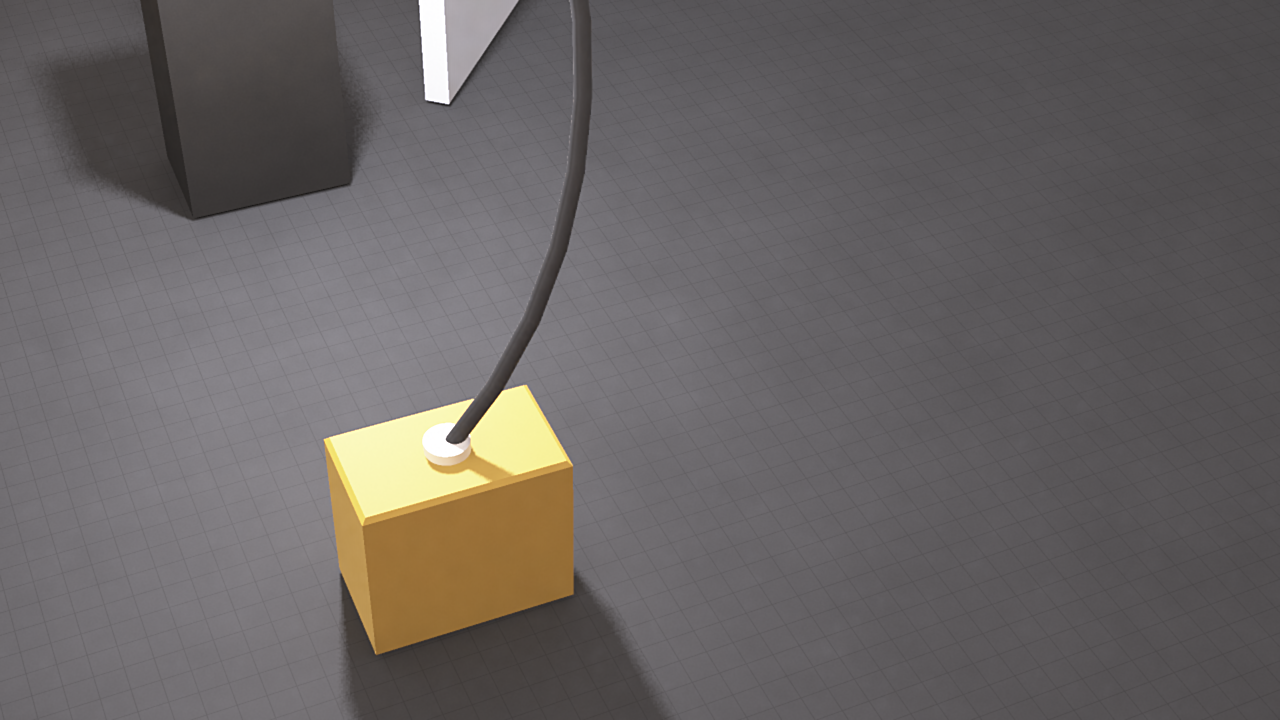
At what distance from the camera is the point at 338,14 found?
1145mm

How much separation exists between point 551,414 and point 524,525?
13.2 cm

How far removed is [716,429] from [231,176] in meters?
0.295

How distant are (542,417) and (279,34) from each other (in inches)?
11.40

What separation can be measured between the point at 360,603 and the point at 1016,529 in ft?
0.939

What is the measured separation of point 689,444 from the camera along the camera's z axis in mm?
868

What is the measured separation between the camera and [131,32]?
3.690 feet

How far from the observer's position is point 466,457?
745 millimetres

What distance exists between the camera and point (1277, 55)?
1.132m

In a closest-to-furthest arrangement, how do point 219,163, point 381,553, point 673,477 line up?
point 381,553 < point 673,477 < point 219,163

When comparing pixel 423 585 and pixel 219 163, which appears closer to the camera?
pixel 423 585

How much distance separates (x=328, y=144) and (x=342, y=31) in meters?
0.163

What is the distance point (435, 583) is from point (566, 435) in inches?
5.35

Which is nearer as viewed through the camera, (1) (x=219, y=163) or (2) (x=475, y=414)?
(2) (x=475, y=414)

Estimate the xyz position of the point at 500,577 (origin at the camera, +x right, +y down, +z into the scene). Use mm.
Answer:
(-57, 88, 769)

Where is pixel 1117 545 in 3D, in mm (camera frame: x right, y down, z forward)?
(208, 81, 826)

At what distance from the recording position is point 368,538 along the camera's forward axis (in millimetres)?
724

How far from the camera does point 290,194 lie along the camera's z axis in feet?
3.284

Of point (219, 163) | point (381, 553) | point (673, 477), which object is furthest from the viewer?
point (219, 163)

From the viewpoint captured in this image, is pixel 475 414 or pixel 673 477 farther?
pixel 673 477

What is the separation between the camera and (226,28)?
92.5 centimetres

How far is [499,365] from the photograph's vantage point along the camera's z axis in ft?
2.390

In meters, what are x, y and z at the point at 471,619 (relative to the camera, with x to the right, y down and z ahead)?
(-0.069, 0.106, 0.778)
